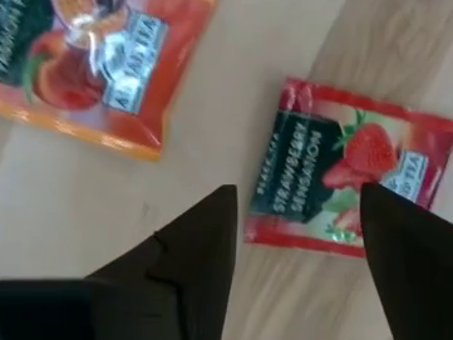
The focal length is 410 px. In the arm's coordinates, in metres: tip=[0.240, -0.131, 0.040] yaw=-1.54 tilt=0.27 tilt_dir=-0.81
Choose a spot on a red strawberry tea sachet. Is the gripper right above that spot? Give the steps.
Red strawberry tea sachet: pixel (350, 141)
Where the gripper would land: (268, 163)
Error right in the picture ≈ 0.031 m
Error up in the picture ≈ 0.007 m
Picture right, in the arm's axes = (cos(yaw), sin(yaw)) = (cos(-1.54), sin(-1.54)) = (0.031, -1.000)
Picture up, in the arm's axes = (-sin(yaw), cos(yaw)) = (1.000, 0.031)
Move = error right × picture right + error up × picture up = 0.031 × (0.031, -1.000) + 0.007 × (1.000, 0.031) = (0.008, -0.031) m
Target = tip + move = (0.240, -0.131) + (0.008, -0.031) = (0.248, -0.162) m
Distance to move = √(0.008² + (-0.031)²) = 0.032 m
Lined up (within 0.02 m)? 0.032 ≥ 0.02, so no
